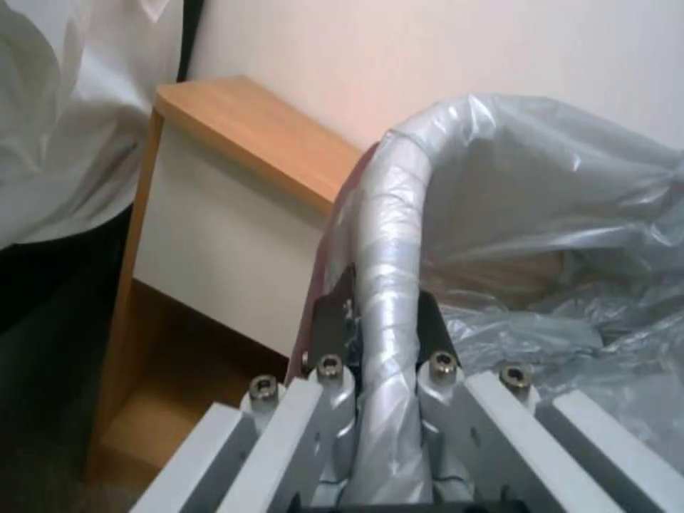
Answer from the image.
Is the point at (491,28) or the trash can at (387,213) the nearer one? The trash can at (387,213) is nearer the lens.
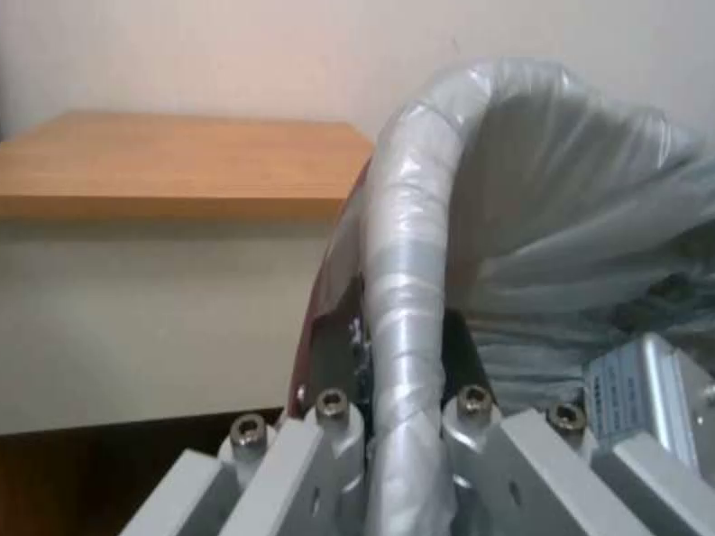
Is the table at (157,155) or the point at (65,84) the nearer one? The table at (157,155) is nearer the lens.
